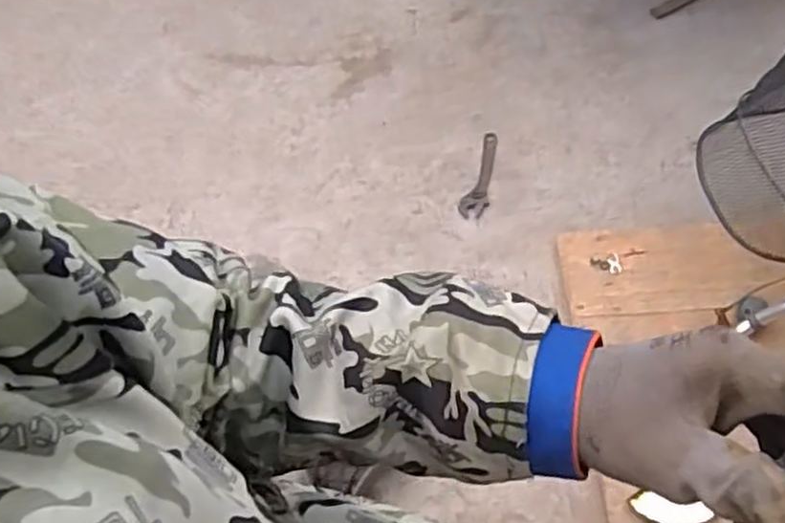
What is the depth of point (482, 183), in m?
1.29
